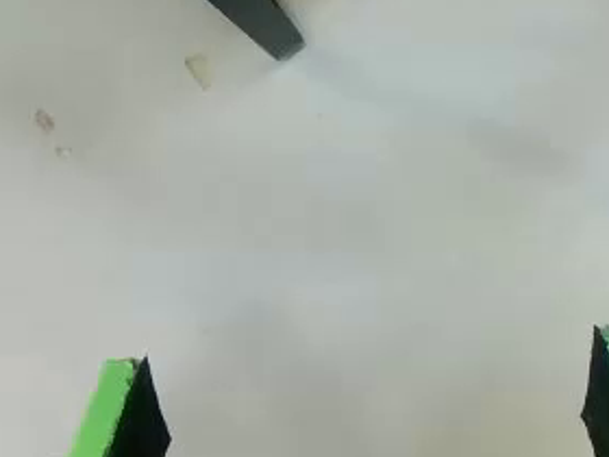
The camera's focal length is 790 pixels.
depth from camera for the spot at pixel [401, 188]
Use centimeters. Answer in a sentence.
Along the camera's viewing axis, the spot at pixel [401, 188] is 24.1 centimeters out.
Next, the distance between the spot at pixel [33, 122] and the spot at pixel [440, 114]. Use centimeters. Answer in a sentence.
As the crow flies, the spot at pixel [33, 122] to the spot at pixel [440, 114] is 14.1 centimeters.
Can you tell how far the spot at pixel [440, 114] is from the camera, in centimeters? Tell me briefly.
The depth of the spot at pixel [440, 114] is 23.9 centimeters.
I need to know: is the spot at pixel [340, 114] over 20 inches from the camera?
no
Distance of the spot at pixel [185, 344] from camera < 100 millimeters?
no
